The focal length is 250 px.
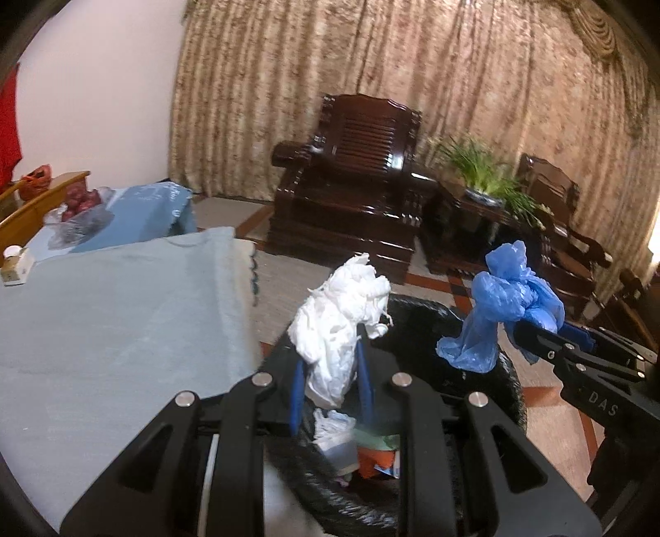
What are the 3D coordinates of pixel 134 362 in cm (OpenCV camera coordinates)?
(-25.4, 11.8, 23.8)

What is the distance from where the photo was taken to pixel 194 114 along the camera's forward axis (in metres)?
1.772

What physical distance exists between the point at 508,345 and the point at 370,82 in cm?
193.0

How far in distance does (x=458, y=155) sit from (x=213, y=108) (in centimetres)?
202.8

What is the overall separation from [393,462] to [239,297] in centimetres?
38.9

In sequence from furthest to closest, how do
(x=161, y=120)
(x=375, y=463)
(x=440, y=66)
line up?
(x=161, y=120), (x=440, y=66), (x=375, y=463)

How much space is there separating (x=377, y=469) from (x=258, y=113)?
2302mm

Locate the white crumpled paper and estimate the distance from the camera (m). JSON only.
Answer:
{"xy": [334, 329], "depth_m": 0.106}

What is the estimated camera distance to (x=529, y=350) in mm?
126

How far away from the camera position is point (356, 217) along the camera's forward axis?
1.248 m

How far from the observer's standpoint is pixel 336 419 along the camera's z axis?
42.0 centimetres

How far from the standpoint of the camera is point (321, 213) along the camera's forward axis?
1271 millimetres

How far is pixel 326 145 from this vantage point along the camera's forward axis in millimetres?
1613

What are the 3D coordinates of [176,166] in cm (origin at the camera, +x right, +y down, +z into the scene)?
(-155.5, -104.8, 204.5)

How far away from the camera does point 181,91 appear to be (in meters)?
1.655

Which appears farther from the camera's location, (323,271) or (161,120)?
(161,120)

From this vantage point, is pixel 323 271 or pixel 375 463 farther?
pixel 323 271

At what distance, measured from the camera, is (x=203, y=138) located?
6.181ft
